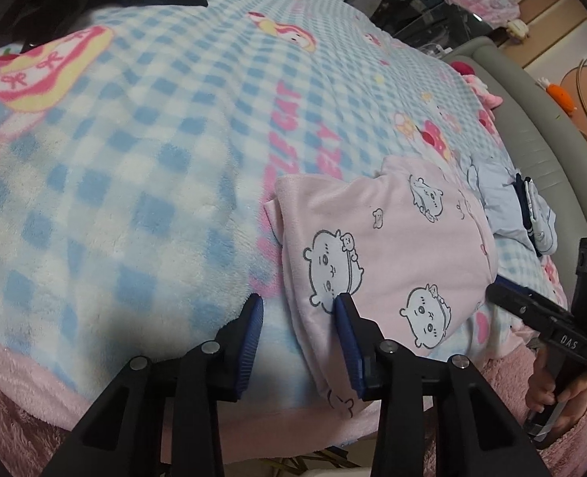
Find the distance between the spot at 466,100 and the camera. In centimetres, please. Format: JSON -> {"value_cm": 65.6}
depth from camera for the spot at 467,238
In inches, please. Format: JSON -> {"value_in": 6.2}
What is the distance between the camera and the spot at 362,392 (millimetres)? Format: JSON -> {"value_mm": 62}
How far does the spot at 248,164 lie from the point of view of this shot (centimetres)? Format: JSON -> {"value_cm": 12.6}
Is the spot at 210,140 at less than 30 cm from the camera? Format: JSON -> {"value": true}
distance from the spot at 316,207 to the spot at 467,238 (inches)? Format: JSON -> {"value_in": 5.2}
